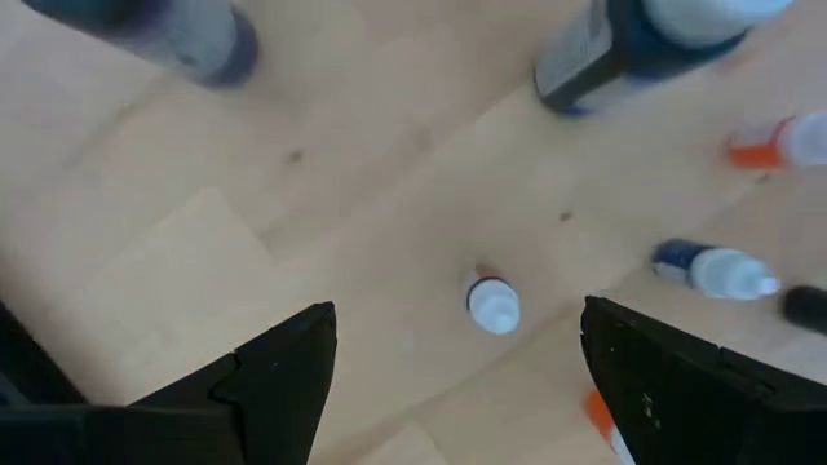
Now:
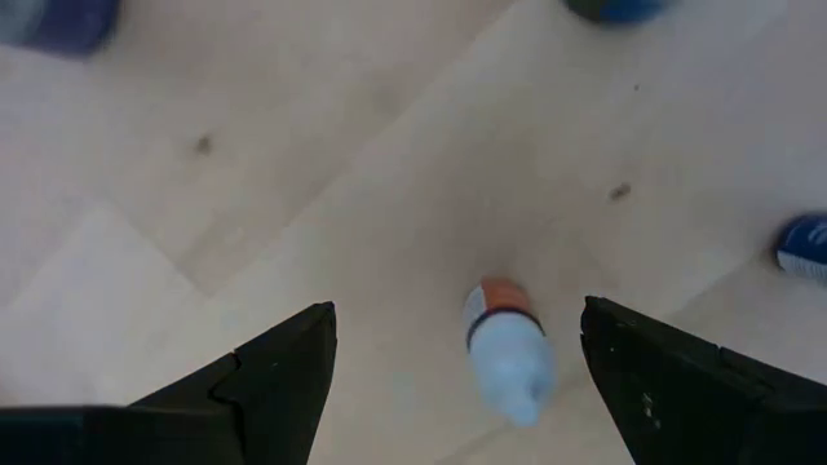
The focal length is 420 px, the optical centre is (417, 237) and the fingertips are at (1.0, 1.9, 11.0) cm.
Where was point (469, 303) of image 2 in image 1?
[466, 277]
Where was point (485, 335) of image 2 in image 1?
[478, 294]
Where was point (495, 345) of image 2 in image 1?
[484, 301]
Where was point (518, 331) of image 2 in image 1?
[500, 292]
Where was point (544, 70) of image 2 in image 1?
[525, 138]
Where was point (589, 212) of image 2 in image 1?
[545, 228]
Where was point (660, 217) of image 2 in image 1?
[589, 234]
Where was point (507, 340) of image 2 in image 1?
[492, 298]
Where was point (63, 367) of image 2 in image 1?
[148, 308]
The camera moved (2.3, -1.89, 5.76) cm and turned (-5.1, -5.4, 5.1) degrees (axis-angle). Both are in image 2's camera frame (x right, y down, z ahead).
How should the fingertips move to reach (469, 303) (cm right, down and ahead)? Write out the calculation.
Same point in image 1: (466, 277)
Lens distortion: small
With the camera's turn undone = (466, 277) rotated by (5.1, 5.4, -5.1) degrees = (508, 234)
Parallax in y = 234 - 303 = -69 px
Pixels from centre = 234 - 237 = -3 px
Depth = (focal length * move down - pixels from centre * move ahead) / parallax = (420 * (-1.89) - (-3) * 5.76) / (-69) = (-793.8 - (-17.28)) / (-69) = -776.52 / (-69) = 11.3 cm
Right of the camera = (x - centre x) * depth / focal length = (469 - 417) * 11.3 / 420 = 1.4 cm
Down from the camera = (y - centre y) * depth / focal length = (303 - 237) * 11.3 / 420 = 1.8 cm
Offset = (right, down, depth) - fingertips = (1.4, 1.8, 11.3) - (1.0, 1.9, 11.0) = (0.4, -0.1, 0.3) cm
Between the fingers? yes
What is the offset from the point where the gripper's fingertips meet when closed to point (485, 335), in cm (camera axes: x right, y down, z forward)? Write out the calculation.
Same point in image 1: (478, 294)
Lens distortion: small
With the camera's turn undone = (478, 294) rotated by (5.1, 5.4, -5.1) degrees = (522, 250)
Parallax in y = 250 - 335 = -85 px
Pixels from centre = 250 - 237 = 13 px
Depth = (focal length * move down - pixels from centre * move ahead) / parallax = (420 * (-1.89) - 13 * 5.76) / (-85) = (-793.8 - 74.88) / (-85) = -868.68 / (-85) = 10.2 cm
Right of the camera = (x - centre x) * depth / focal length = (485 - 417) * 10.2 / 420 = 1.7 cm
Down from the camera = (y - centre y) * depth / focal length = (335 - 237) * 10.2 / 420 = 2.4 cm
Offset = (right, down, depth) - fingertips = (1.7, 2.4, 10.2) - (1.0, 1.9, 11.0) = (0.7, 0.5, -0.8) cm
Between the fingers? yes
